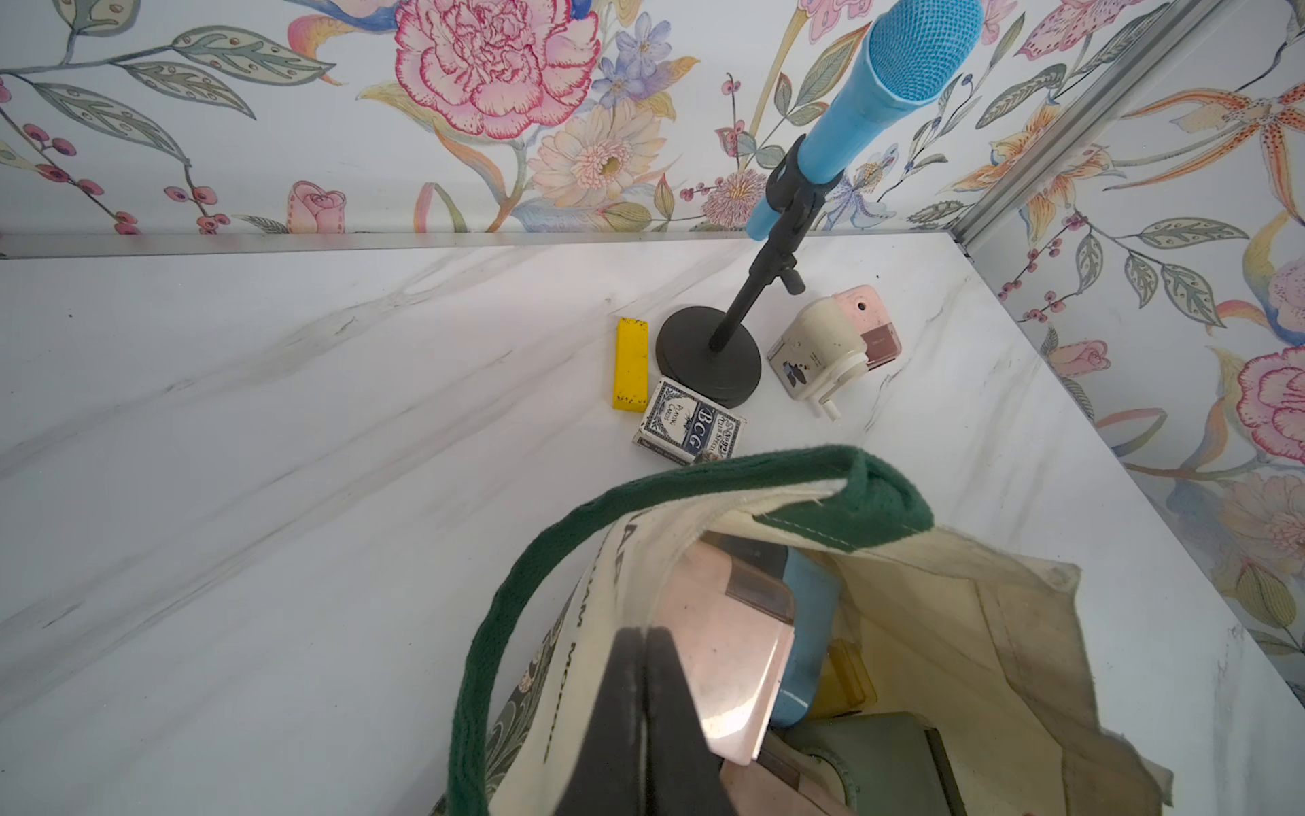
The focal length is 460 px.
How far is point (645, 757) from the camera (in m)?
0.070
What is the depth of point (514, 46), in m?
0.361
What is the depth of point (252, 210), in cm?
40.4
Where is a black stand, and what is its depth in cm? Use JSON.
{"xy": [709, 355], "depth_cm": 45.1}
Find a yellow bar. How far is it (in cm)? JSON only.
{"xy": [632, 330], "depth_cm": 44.3}
